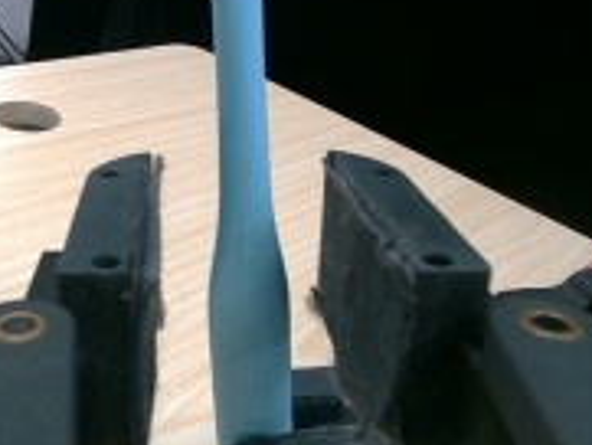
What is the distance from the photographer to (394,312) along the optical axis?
0.08 metres

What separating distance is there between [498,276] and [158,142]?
233 millimetres

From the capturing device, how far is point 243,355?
4.49 inches

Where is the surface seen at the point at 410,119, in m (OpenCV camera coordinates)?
(0.189, -0.178, 1.243)

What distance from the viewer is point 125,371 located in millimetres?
77

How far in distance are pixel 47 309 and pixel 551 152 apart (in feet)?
3.71

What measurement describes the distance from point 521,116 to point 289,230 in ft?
2.63

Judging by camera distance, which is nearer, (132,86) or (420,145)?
(132,86)

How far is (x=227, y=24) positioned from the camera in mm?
96

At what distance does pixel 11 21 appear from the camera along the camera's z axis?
187.0 cm

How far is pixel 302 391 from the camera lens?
0.13 meters

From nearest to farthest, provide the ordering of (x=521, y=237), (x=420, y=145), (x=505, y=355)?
(x=505, y=355) < (x=521, y=237) < (x=420, y=145)

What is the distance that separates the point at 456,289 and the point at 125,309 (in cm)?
3.5

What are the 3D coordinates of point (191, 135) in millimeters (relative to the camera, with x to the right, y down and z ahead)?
(-77, -63, 510)

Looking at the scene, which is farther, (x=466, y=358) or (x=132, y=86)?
(x=132, y=86)

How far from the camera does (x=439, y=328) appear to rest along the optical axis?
0.267ft

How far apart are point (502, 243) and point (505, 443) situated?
418 mm

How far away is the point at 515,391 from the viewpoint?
7.0 cm

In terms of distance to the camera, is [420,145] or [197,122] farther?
[420,145]

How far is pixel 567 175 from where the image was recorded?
3.664ft

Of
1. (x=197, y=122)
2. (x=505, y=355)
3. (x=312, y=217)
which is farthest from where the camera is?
(x=197, y=122)

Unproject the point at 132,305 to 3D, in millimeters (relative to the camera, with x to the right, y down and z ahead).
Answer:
(-18, 9, 76)

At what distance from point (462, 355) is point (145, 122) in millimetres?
453
